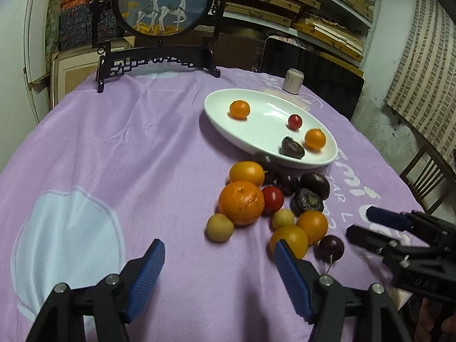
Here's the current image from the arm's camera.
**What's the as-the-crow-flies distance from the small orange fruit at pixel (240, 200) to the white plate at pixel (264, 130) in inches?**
8.1 inches

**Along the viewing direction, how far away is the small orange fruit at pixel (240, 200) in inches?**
6.9 inches

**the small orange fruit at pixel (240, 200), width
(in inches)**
1.7 inches

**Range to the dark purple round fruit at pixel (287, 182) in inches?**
8.8 inches

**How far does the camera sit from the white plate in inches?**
13.0 inches

